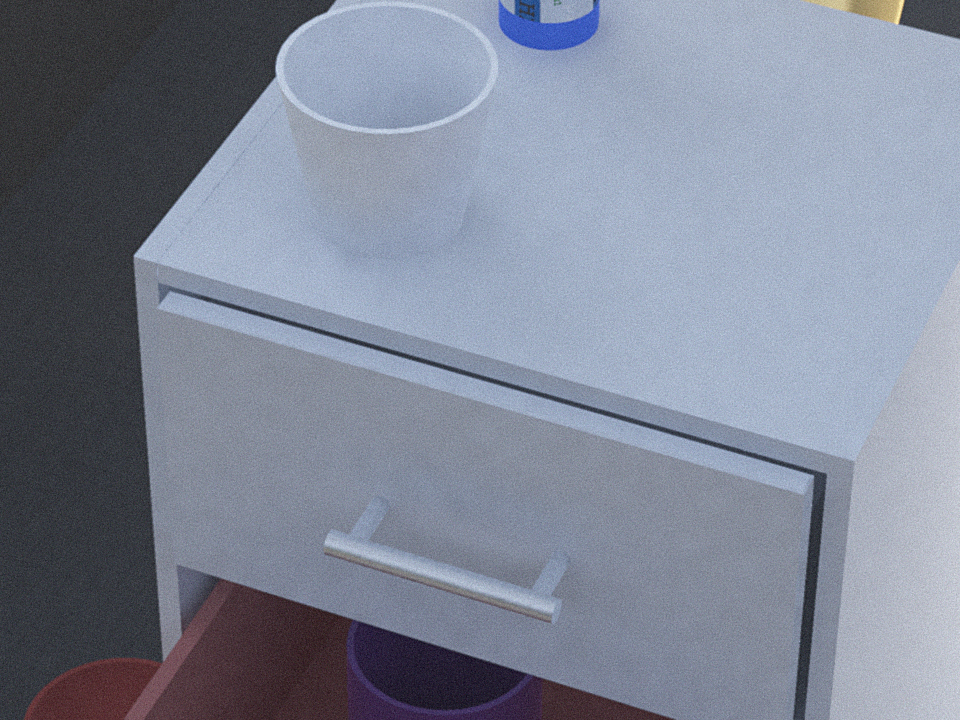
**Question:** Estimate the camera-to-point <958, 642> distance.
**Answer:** 1.79 metres

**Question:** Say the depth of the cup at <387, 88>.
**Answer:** 1.55 metres

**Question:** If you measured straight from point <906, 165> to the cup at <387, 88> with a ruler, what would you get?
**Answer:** 0.23 metres

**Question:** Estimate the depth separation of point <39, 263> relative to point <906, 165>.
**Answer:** 0.73 metres

